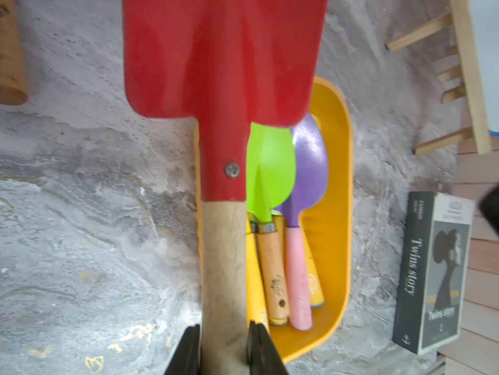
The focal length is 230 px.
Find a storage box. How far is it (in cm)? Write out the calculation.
Position in the image: (440, 214)
Edges: (424, 352), (442, 193)
Size in pixels = √((442 − 424)² + (352 − 193)²) = 160 px
Actual size ≈ 26.4 cm
Distance = focal length × actual size ÷ size in pixels = 230 × 26.4 ÷ 160 = 38.0 cm
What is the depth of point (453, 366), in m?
0.540
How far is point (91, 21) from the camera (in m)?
0.175
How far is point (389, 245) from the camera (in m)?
0.396
